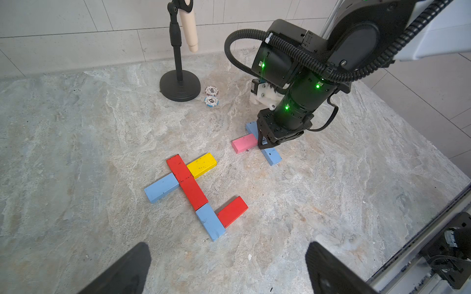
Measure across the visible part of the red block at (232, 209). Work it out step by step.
True size ~ 5.8 cm
Opposite edges: (220, 221), (243, 201)
Size in pixels = sqrt((243 - 220)**2 + (221 - 201)**2) = 30 px
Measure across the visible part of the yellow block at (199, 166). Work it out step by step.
True size ~ 5.8 cm
Opposite edges: (190, 172), (213, 157)
Size in pixels = sqrt((213 - 190)**2 + (172 - 157)**2) = 27 px
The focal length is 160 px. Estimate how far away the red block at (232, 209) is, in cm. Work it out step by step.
Distance from the camera = focal length * true size / size in pixels = 160 * 5.8 / 30 = 30.9 cm
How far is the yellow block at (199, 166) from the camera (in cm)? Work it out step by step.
Distance from the camera = focal length * true size / size in pixels = 160 * 5.8 / 27 = 34.4 cm
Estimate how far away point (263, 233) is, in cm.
32.1
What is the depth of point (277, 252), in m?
0.31
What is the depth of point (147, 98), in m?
0.45
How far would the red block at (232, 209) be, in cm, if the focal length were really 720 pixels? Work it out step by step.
Distance from the camera = focal length * true size / size in pixels = 720 * 5.8 / 30 = 139.2 cm
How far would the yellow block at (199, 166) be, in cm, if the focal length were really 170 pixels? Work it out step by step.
Distance from the camera = focal length * true size / size in pixels = 170 * 5.8 / 27 = 36.5 cm
